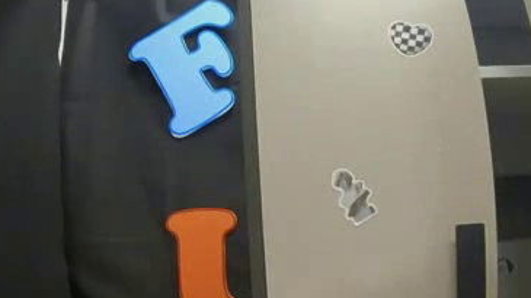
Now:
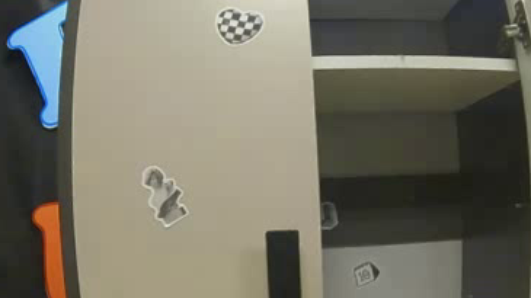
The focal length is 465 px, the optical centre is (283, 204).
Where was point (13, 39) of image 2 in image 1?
[135, 52]
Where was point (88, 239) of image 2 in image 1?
[275, 238]
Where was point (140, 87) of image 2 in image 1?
[321, 95]
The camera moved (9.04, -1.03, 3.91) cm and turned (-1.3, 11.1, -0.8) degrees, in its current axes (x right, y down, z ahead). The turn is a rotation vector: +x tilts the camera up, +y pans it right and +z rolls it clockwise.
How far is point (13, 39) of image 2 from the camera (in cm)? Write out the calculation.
Same point in image 1: (135, 52)
Lens distortion: too large to triangulate
Estimated depth ≈ 85.9 cm
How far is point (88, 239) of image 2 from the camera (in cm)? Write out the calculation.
Same point in image 1: (275, 238)
Lens distortion: too large to triangulate
Estimated depth ≈ 42.7 cm
